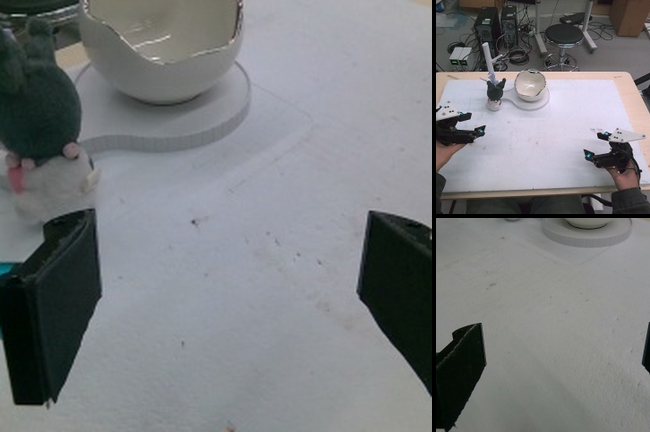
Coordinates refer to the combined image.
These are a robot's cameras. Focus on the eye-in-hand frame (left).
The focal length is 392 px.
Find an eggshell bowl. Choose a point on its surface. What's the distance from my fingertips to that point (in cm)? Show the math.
Where the fingertips would meet: pixel (225, 242), depth: about 11.4 cm
Eggshell bowl: pixel (163, 46), depth: about 36.2 cm
Ahead = object depth - fingertip depth = 36.2 - 11.4 = 24.8 cm
Right of the fingertips: about -3.7 cm
Down from the fingertips: about -16.6 cm
Total distance = sqrt(ahead^2 + right^2 + down^2) = sqrt(24.8^2 + (-3.7)^2 + (-16.6)^2) = 30.1 cm
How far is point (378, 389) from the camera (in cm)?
20.4
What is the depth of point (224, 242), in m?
0.266
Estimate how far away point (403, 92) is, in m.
0.385
